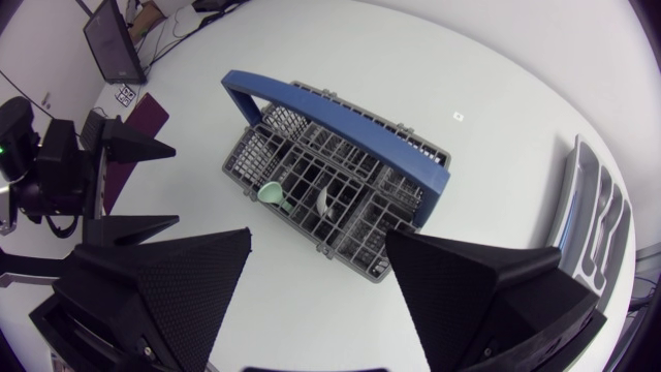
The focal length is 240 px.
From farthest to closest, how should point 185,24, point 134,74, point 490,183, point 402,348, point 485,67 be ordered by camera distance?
point 185,24 > point 134,74 > point 485,67 > point 490,183 > point 402,348

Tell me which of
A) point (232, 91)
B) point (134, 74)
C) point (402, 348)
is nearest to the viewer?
point (232, 91)

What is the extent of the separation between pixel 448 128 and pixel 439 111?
1.48 inches

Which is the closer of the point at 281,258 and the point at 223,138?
the point at 281,258

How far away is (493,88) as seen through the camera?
359 millimetres

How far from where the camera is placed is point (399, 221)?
0.666ft

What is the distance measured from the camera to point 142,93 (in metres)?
0.614

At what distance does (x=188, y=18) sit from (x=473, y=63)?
3.698ft

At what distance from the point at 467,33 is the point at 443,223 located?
0.480 metres

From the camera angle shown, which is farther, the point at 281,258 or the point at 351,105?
the point at 281,258

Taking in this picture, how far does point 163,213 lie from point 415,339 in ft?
1.671

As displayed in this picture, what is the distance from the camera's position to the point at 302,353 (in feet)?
0.887

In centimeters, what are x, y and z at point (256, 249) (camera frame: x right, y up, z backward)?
(-10.0, -11.7, -34.3)

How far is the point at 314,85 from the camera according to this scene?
437mm

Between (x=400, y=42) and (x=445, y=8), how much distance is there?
17.3cm

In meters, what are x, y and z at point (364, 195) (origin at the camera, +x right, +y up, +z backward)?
(0.042, -0.021, -0.227)

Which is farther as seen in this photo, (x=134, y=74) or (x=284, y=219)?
(x=134, y=74)

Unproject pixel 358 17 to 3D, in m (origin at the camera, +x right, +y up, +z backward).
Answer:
(0.098, 0.404, -0.503)

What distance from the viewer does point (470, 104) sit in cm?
35.7

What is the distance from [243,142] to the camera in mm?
269

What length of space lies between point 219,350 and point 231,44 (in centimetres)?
73.1

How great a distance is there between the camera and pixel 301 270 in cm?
31.9

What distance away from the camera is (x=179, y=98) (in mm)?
529
